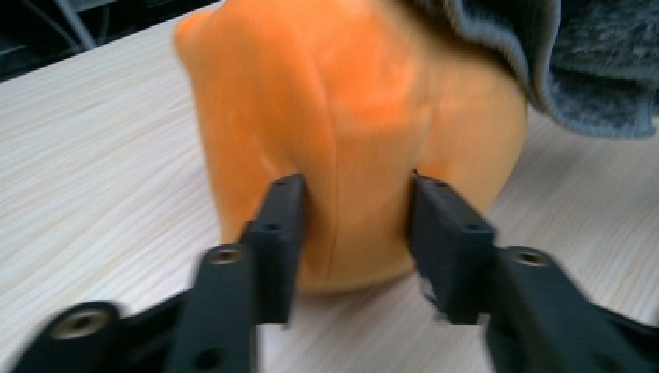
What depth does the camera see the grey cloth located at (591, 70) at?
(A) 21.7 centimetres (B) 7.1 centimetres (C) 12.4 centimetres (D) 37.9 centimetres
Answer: C
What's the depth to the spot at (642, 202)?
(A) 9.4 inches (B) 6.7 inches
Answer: B
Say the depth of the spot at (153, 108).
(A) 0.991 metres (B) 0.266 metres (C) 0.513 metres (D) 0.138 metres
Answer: B
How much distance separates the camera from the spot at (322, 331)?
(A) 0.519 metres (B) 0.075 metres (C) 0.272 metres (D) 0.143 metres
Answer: D
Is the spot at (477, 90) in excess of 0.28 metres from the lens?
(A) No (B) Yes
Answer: A
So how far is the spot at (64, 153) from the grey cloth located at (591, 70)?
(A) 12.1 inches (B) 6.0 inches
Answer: A
